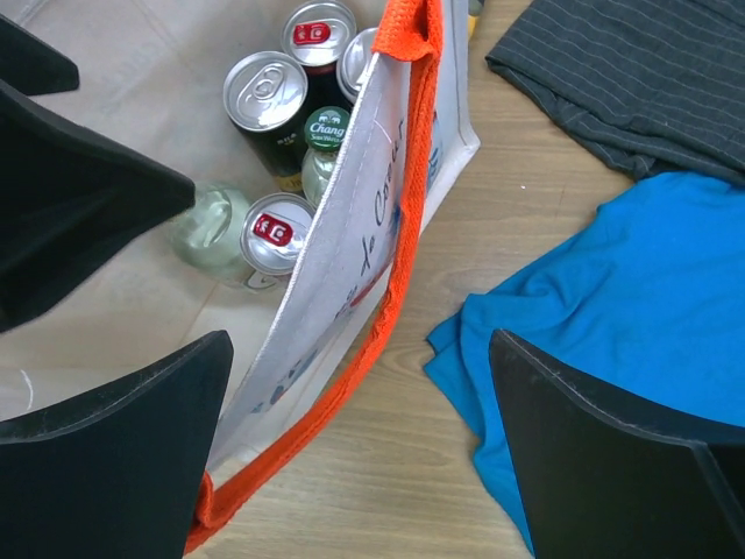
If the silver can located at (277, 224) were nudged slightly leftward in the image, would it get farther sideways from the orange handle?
Yes.
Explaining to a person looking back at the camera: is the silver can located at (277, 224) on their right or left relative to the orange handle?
Right.
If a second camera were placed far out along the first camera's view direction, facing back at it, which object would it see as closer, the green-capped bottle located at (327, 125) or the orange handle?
The green-capped bottle.
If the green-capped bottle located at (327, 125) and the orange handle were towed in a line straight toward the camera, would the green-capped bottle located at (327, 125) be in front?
No.
